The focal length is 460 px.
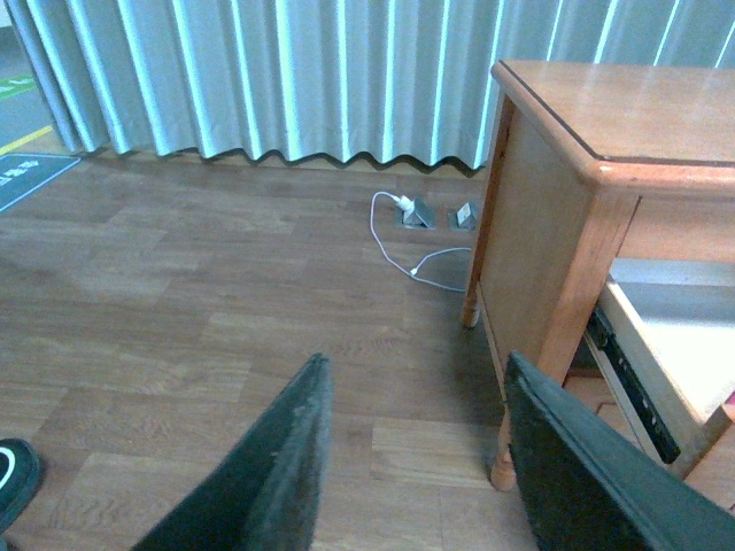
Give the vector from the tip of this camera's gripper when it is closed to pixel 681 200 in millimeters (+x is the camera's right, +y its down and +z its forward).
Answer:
(245, -85, 267)

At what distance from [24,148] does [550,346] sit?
2104 mm

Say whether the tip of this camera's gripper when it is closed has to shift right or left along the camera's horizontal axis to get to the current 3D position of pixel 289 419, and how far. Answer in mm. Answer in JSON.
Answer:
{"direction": "left", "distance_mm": 23}

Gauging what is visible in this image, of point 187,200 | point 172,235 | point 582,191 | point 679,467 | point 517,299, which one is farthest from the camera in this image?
point 187,200

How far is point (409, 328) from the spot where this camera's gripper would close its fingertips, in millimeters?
883

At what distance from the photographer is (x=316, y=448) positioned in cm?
8.3

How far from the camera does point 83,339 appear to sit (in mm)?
932

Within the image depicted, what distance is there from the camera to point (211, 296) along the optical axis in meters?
1.055

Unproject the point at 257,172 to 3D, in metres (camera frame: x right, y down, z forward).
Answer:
(-0.391, -0.392, 1.640)

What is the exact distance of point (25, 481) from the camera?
630 millimetres

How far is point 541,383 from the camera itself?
0.275 ft

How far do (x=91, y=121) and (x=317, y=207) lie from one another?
93.3 centimetres

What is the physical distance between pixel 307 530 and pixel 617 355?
1.315 ft

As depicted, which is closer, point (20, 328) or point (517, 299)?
point (517, 299)

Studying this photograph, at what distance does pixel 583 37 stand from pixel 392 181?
2.358 ft

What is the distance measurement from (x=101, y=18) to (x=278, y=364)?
1306mm

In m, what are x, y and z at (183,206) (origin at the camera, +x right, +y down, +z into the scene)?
(-0.571, -0.237, 1.418)

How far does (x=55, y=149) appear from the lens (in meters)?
1.788

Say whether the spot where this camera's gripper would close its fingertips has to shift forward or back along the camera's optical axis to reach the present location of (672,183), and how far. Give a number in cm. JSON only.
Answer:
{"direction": "forward", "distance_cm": 24.9}

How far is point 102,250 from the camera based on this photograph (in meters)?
1.198

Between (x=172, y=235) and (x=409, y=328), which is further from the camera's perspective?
(x=172, y=235)

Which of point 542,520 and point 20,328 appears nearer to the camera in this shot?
point 542,520

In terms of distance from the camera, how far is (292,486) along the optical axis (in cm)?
6.9

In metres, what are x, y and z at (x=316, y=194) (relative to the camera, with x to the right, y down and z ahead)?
(-0.167, -0.288, 1.508)

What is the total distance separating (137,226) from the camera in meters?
1.310

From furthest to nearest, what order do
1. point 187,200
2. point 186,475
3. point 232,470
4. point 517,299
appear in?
point 187,200
point 186,475
point 517,299
point 232,470

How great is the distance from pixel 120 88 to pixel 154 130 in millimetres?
168
